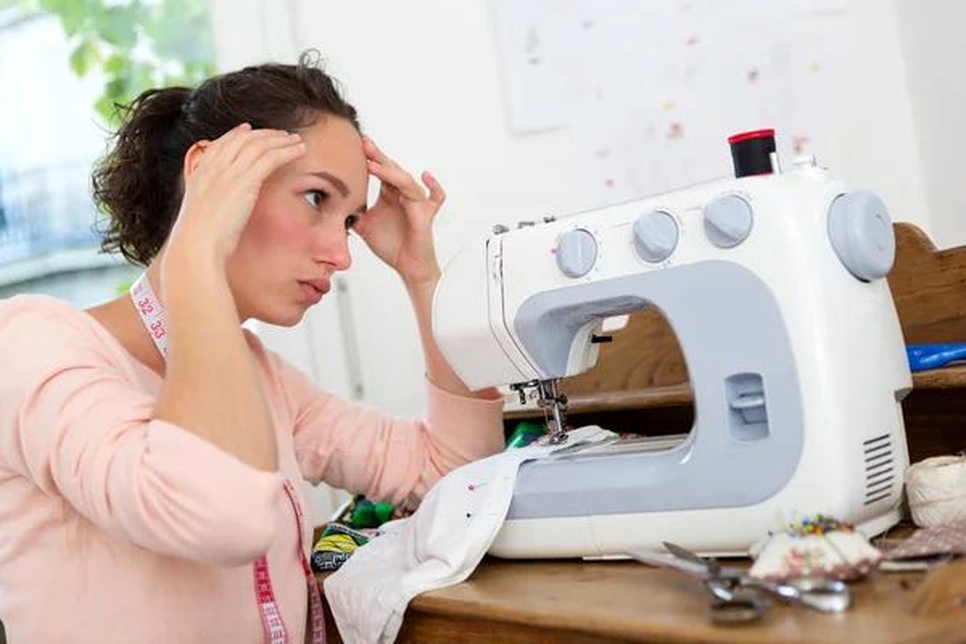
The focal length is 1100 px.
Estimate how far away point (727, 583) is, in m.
0.86
